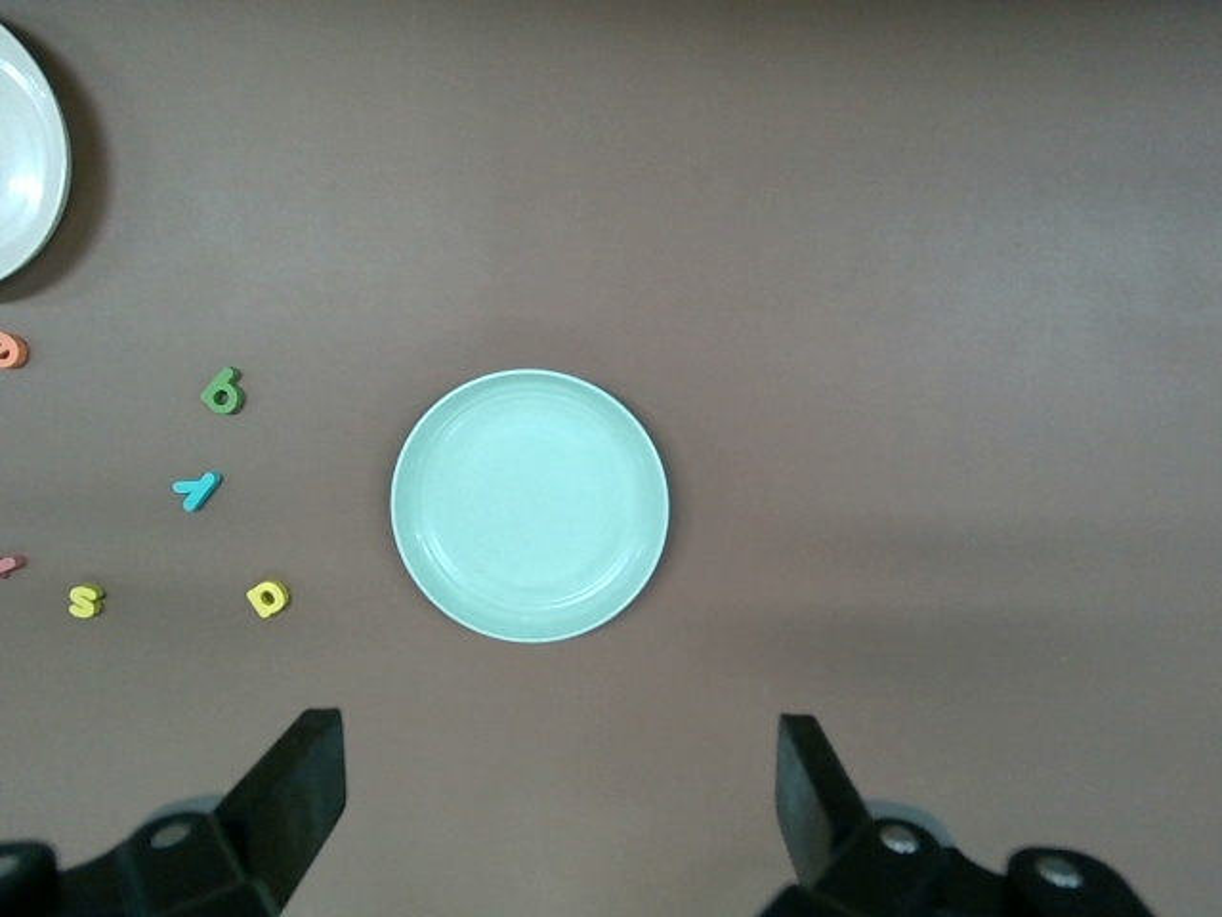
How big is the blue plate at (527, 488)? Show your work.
Physical span ≈ 19.7 cm
Edge pixels: (392, 505), (667, 505)
Span in the image = 667 − 392 = 275 px
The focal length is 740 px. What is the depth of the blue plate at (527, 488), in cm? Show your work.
Depth = focal length × physical span ÷ span in the image = 740 × 19.7 ÷ 275 = 53.0 cm
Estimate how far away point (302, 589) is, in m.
0.56
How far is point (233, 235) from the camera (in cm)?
53.0
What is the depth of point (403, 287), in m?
0.53
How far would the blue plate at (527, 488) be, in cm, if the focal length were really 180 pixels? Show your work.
Depth = focal length × physical span ÷ span in the image = 180 × 19.7 ÷ 275 = 12.9 cm
